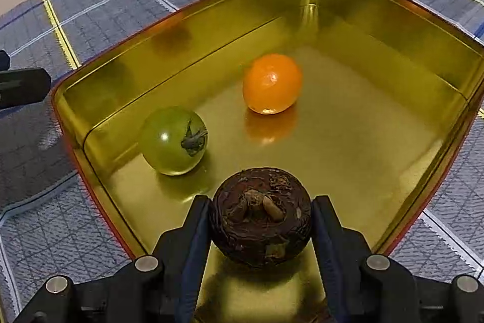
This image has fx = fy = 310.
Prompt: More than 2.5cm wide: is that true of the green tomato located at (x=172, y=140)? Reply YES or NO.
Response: YES.

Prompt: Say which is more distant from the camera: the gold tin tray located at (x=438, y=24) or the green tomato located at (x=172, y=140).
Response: The gold tin tray.

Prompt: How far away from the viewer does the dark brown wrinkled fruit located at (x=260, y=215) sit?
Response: 10.3cm.

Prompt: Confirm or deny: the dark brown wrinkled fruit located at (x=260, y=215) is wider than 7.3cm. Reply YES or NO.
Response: NO.

